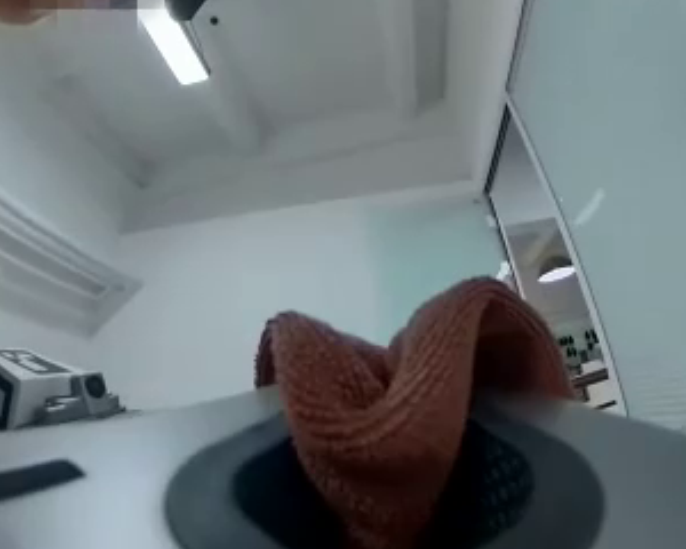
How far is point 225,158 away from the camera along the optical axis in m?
3.104

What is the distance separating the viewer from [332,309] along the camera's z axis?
235.5 centimetres

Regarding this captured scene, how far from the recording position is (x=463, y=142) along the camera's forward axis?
8.268 ft

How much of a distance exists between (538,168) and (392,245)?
3.965 feet

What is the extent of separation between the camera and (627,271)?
2.862 ft

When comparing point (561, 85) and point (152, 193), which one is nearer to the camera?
point (561, 85)

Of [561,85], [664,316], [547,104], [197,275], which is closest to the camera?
[664,316]

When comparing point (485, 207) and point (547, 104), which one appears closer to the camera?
point (547, 104)

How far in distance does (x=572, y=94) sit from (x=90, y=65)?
3.286m

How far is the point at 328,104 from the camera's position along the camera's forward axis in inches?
111.27

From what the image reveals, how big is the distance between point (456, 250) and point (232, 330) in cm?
167.1

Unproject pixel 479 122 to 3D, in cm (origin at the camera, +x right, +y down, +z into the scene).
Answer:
(88.3, -97.5, 198.2)

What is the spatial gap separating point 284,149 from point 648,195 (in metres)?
2.803

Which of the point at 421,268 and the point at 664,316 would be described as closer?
the point at 664,316

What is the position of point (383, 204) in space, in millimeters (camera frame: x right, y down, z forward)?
(295, -517, 2533)

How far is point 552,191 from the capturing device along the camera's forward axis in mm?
1287

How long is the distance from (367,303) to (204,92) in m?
1.993

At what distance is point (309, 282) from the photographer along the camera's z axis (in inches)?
97.00

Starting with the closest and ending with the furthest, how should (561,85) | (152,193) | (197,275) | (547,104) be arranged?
1. (561,85)
2. (547,104)
3. (197,275)
4. (152,193)

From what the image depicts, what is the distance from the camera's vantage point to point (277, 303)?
2472 millimetres

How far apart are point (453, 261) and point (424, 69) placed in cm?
166.5

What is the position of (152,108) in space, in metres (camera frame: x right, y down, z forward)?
(-1.723, -1.365, 2.654)

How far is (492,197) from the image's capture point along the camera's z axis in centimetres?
231.3
